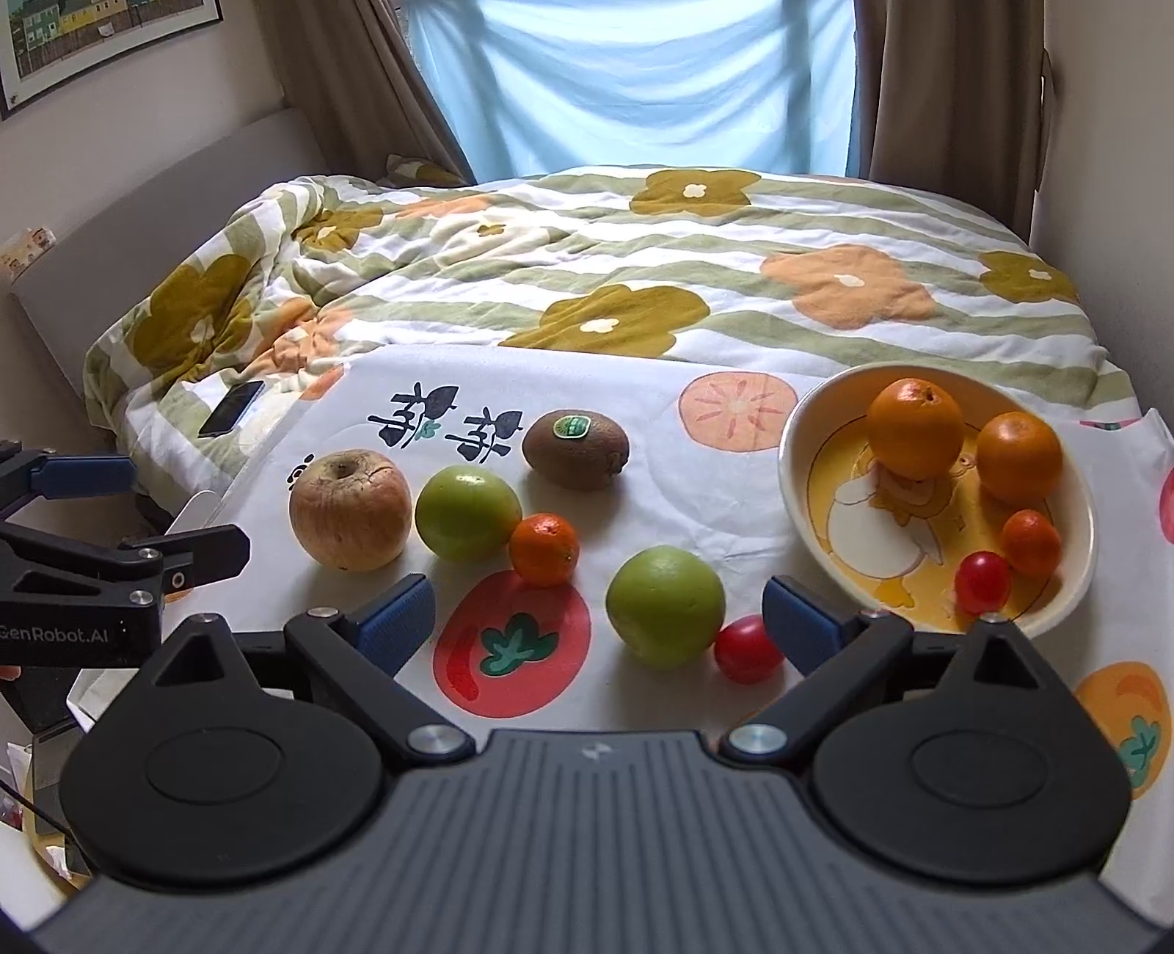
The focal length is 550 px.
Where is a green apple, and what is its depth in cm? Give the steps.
Position in the image: (665, 605)
Edge pixels: (624, 563), (709, 647)
Size in the image = √((709 − 624)² + (647 − 563)²) = 120 px
Physical size ≈ 5.2 cm
Depth = focal length × physical size ÷ size in the image = 550 × 5.2 ÷ 120 = 23.8 cm
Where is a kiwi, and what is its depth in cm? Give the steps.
Position in the image: (577, 450)
Edge pixels: (531, 425), (621, 471)
Size in the image = √((621 − 531)² + (471 − 425)²) = 101 px
Physical size ≈ 5.9 cm
Depth = focal length × physical size ÷ size in the image = 550 × 5.9 ÷ 101 = 32.1 cm
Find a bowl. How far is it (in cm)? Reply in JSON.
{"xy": [800, 470], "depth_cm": 28.4}
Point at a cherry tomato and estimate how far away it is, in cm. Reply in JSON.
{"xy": [749, 648], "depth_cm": 21.7}
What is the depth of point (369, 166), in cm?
156.0
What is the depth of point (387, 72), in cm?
128.6
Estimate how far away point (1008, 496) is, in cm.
24.3
